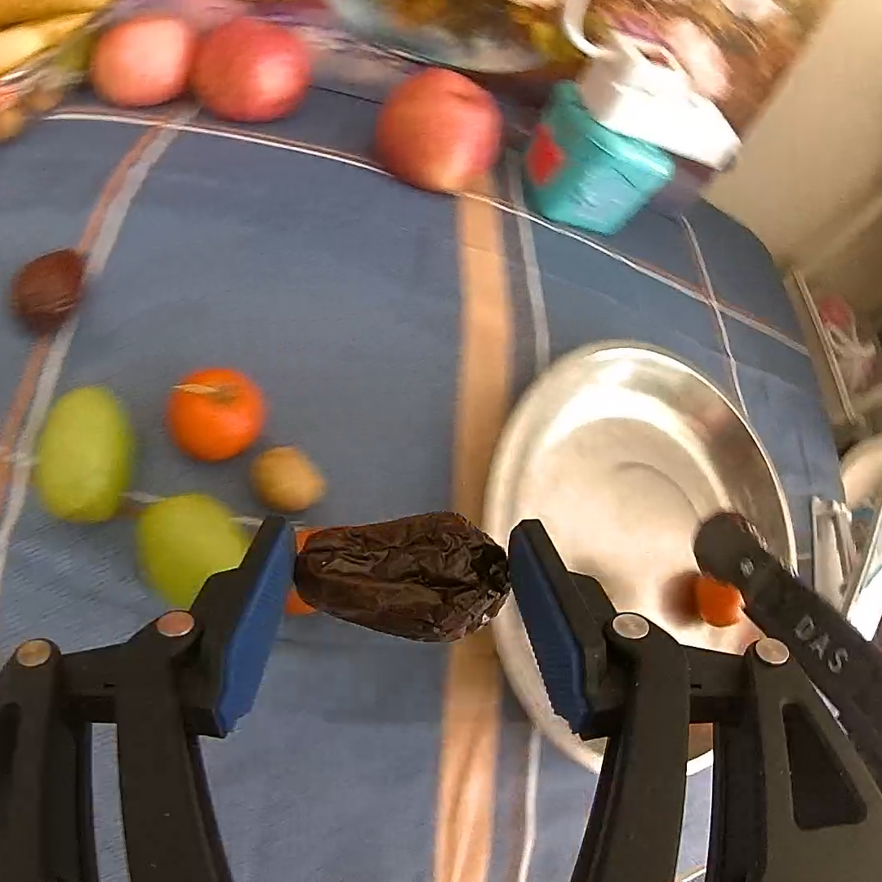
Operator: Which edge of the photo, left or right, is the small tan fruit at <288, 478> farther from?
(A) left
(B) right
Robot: (B)
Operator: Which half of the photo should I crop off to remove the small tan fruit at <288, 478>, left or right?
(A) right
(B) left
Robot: (B)
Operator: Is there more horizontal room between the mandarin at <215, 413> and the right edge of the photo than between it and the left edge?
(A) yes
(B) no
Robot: (A)
